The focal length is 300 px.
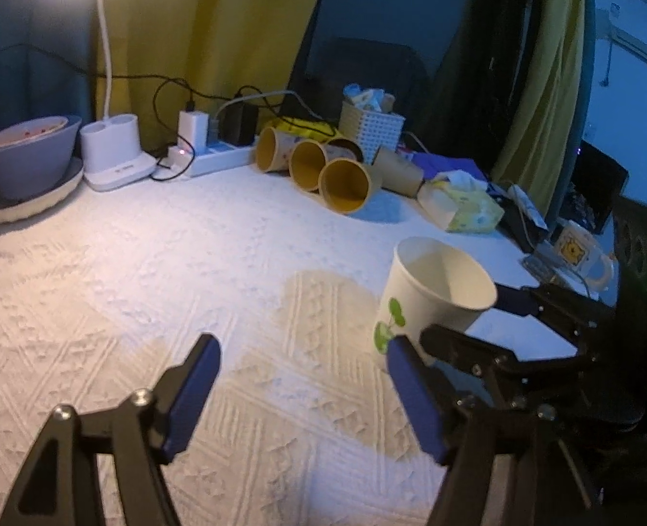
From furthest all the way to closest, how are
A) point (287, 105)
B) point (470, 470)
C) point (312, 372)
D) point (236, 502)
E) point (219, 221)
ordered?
point (287, 105) > point (219, 221) > point (312, 372) > point (236, 502) > point (470, 470)

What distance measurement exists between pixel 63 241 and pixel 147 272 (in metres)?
0.11

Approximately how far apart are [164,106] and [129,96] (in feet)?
0.19

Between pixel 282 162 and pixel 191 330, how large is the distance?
0.30 meters

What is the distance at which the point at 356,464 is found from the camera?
13.9 cm

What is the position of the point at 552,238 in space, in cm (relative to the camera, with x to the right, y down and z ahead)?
(96.2, -10.2, 96.4)

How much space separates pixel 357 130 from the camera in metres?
0.50

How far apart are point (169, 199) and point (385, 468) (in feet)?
1.11

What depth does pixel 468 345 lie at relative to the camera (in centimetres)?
13.3

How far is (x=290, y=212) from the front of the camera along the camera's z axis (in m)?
0.35

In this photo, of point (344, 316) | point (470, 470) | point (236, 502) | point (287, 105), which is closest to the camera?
point (470, 470)

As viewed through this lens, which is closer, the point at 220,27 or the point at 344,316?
the point at 344,316

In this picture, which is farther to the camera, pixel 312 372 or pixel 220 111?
pixel 220 111

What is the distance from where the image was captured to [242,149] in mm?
426

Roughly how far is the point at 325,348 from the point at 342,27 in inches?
25.95

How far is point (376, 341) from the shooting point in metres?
0.20

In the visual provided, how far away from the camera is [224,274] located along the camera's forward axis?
23.8 cm

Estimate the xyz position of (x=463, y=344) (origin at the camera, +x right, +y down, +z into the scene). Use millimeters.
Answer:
(72, 41, 135)

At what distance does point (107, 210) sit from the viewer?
0.861 ft

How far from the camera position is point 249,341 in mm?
192

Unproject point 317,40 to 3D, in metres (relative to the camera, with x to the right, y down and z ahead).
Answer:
(-0.003, -0.460, 0.486)

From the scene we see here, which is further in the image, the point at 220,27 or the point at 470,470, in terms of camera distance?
the point at 220,27

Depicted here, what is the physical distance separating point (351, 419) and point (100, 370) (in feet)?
0.52
